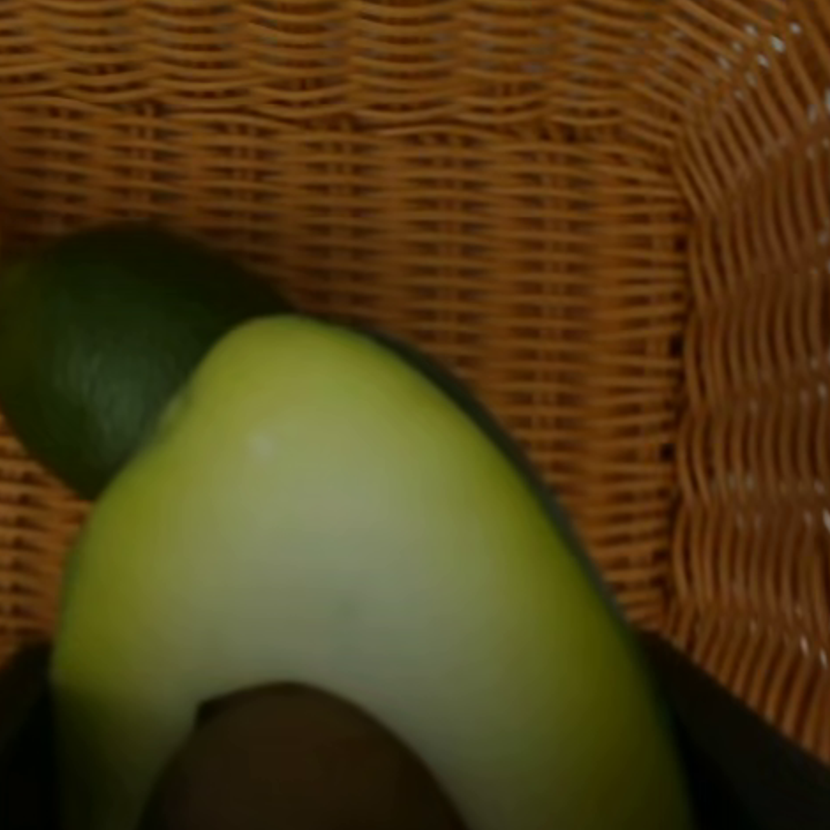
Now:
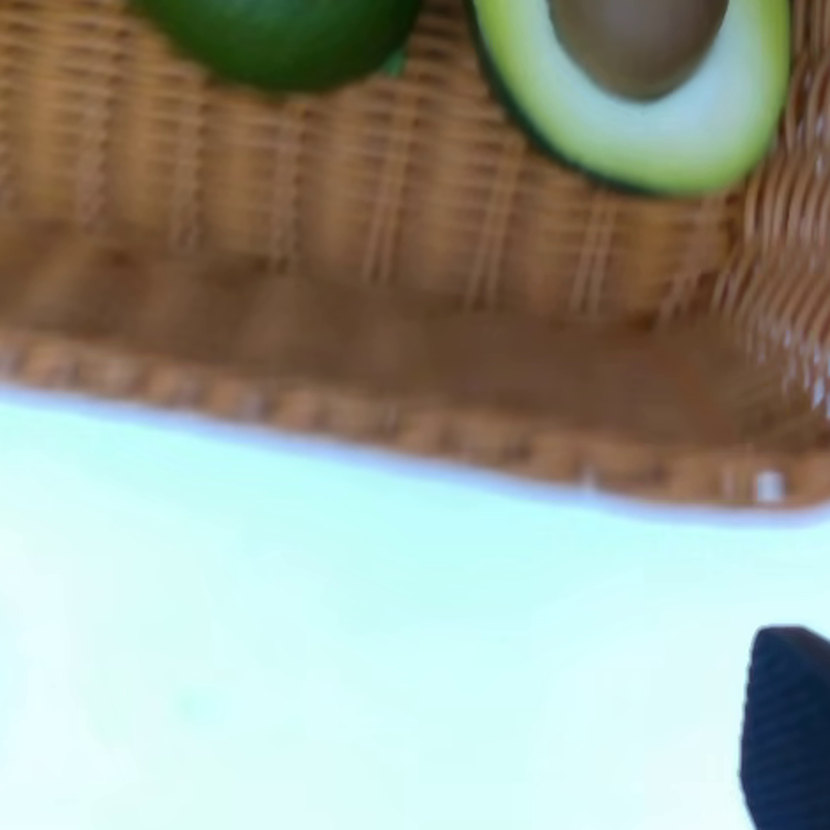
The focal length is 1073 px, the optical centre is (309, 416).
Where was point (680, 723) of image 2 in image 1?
out of view
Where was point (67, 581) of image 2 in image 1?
out of view
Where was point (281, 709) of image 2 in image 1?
out of view
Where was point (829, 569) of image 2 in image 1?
out of view
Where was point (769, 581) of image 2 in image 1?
out of view
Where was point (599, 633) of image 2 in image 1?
out of view
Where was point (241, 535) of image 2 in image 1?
out of view
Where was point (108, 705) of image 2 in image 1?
out of view
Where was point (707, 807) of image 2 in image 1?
out of view
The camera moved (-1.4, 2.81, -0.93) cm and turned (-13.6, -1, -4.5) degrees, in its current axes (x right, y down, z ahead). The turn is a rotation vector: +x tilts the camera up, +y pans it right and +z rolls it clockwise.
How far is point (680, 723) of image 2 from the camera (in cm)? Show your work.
Match in image 1: out of view, so can't triangulate
Depth by eye ≈ 32.3 cm
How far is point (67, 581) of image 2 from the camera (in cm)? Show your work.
Match in image 1: out of view, so can't triangulate
Depth by eye ≈ 32.5 cm
